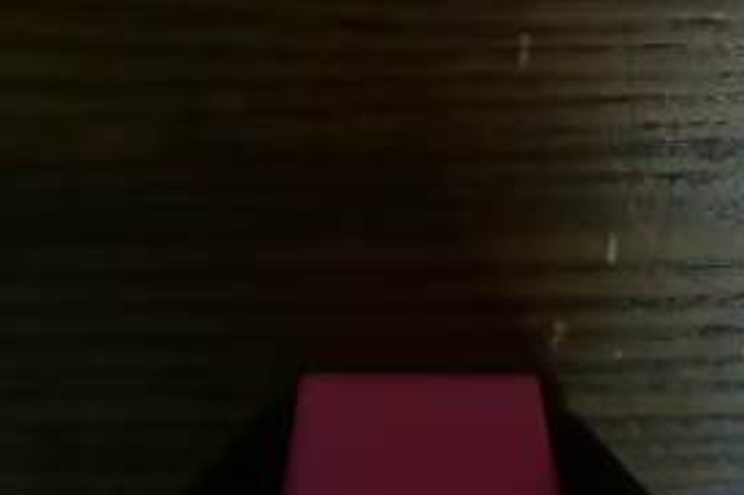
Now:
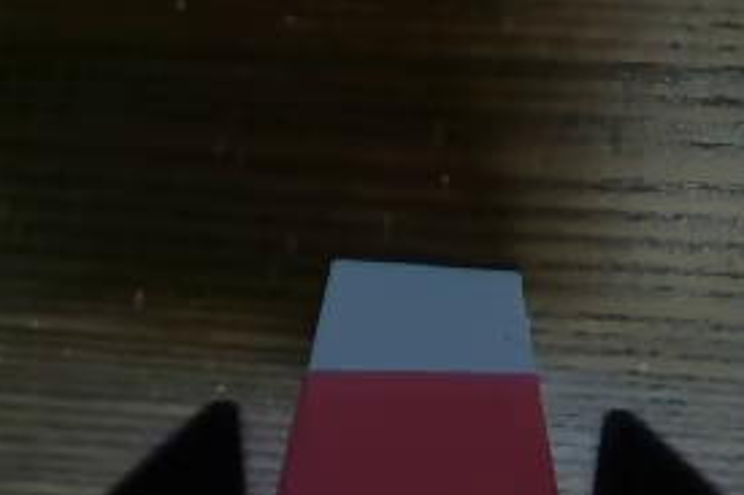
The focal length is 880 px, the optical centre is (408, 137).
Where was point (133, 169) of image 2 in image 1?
out of view
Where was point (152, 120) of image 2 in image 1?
out of view
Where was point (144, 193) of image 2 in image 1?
out of view
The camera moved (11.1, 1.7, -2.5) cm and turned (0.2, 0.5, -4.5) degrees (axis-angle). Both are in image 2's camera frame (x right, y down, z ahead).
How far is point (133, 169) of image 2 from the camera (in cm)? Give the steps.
Match in image 1: out of view, so can't triangulate
Depth ~ 11.6 cm
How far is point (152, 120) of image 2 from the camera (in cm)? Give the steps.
Match in image 1: out of view, so can't triangulate
Depth ~ 11.4 cm
